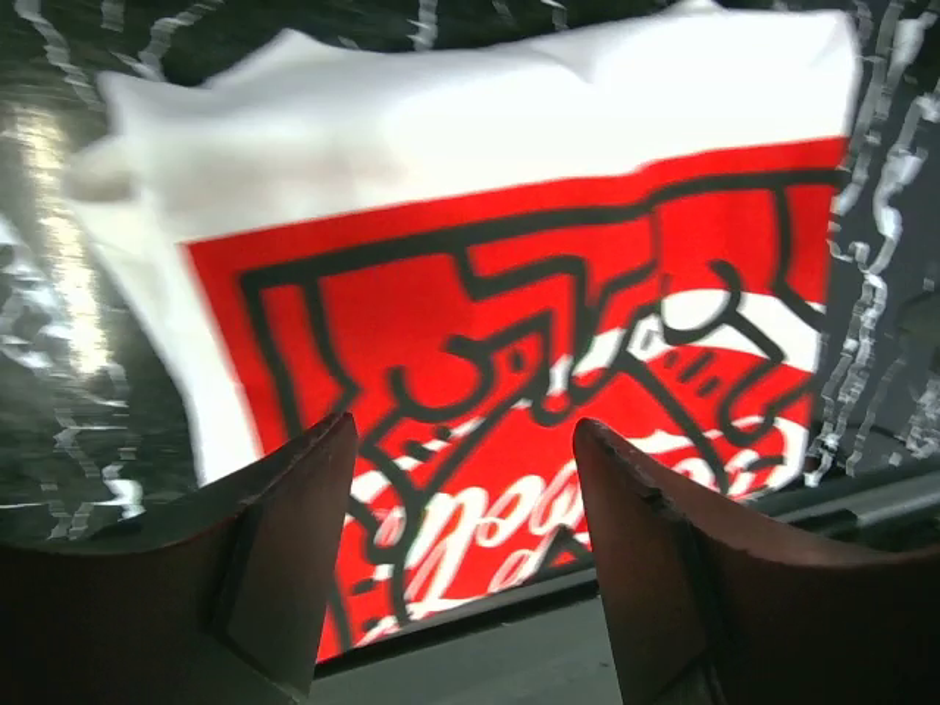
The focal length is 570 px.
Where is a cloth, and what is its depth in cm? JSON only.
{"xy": [481, 248], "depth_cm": 18.7}
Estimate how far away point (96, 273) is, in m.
0.173
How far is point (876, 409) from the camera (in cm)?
37.1
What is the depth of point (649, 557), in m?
0.095
